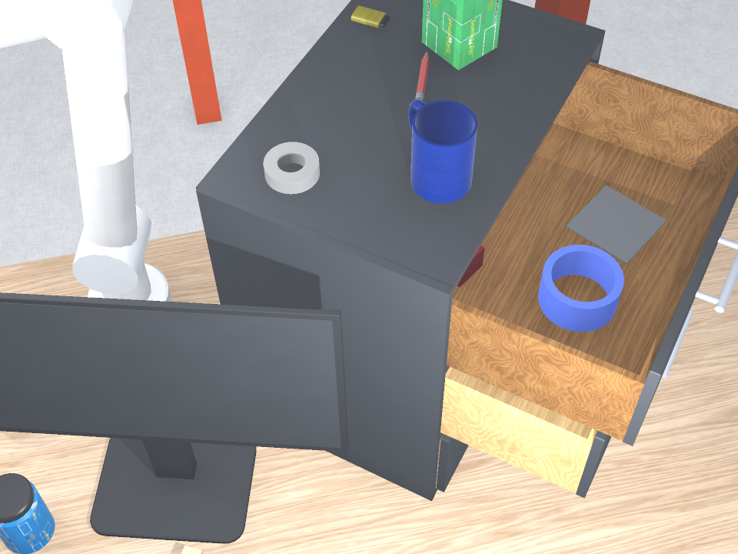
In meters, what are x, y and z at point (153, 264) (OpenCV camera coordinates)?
(-0.363, -0.021, 1.767)

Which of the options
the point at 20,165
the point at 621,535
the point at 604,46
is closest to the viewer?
the point at 621,535

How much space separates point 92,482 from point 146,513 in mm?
102

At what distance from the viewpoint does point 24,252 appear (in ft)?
9.52

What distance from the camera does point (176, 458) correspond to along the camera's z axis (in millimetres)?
1469

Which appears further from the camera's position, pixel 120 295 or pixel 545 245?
pixel 120 295

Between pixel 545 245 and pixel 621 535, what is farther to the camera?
pixel 621 535

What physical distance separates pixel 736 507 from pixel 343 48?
2.771 feet

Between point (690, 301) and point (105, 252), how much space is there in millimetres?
838

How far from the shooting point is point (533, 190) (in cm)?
140.3

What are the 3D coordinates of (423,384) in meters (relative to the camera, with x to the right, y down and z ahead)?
(0.065, 0.129, 1.267)

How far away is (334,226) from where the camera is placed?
116.0 centimetres

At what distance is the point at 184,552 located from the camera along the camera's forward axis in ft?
4.71

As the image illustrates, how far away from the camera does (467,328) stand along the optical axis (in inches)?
45.81

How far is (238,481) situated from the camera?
1.51 m

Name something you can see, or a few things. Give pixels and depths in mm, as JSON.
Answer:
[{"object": "pencil", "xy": [423, 77], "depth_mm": 1289}, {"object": "tile", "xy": [616, 224], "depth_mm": 1362}]

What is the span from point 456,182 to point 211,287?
69.3 centimetres

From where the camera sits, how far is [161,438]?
1401mm
